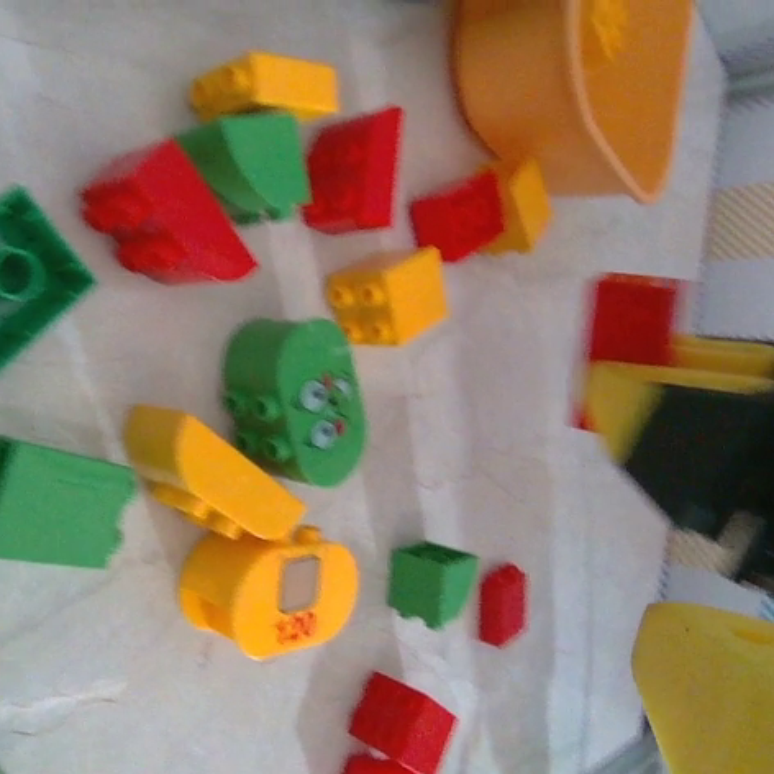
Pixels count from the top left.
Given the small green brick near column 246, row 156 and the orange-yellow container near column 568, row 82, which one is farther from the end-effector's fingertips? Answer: orange-yellow container
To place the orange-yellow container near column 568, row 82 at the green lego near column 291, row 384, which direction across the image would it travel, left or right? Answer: left
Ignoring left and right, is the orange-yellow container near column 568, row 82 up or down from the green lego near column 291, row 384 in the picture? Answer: up
